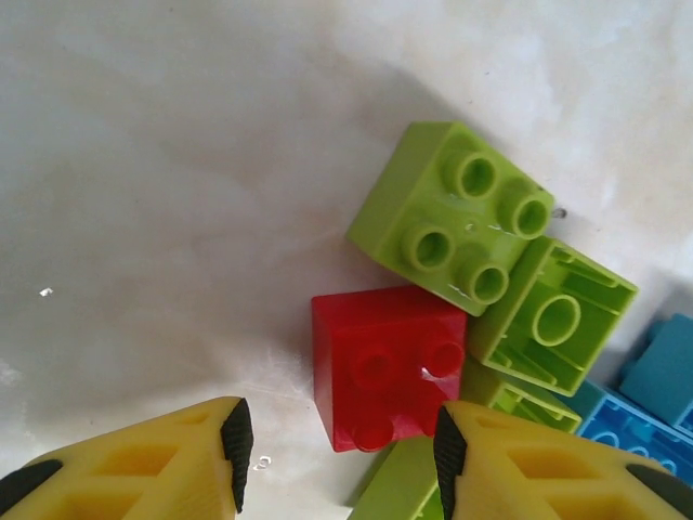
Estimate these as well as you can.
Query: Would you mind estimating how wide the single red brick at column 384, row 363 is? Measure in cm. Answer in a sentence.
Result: The physical width of the single red brick at column 384, row 363 comes out to 3.4 cm.
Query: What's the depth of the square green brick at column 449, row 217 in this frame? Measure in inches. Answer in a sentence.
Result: The square green brick at column 449, row 217 sits 3.4 in from the camera.
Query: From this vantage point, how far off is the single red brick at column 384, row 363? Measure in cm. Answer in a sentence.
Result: The single red brick at column 384, row 363 sits 9.1 cm from the camera.
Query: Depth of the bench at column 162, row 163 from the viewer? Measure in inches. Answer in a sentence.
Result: The range from the camera to the bench at column 162, row 163 is 3.4 in.
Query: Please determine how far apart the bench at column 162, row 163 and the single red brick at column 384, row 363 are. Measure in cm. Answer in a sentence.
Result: The actual distance between the bench at column 162, row 163 and the single red brick at column 384, row 363 is close to 6.2 cm.
